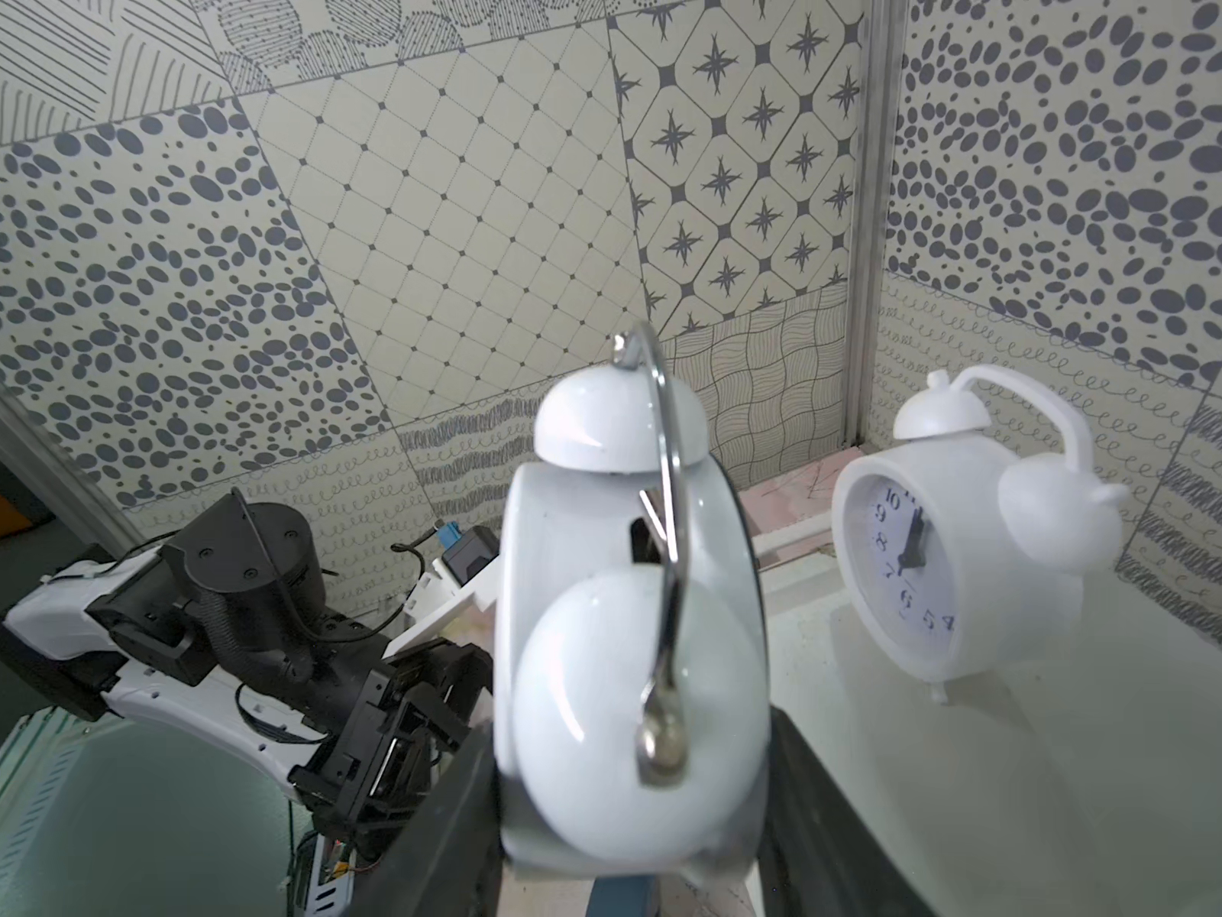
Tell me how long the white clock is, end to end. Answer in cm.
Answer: 11.6 cm
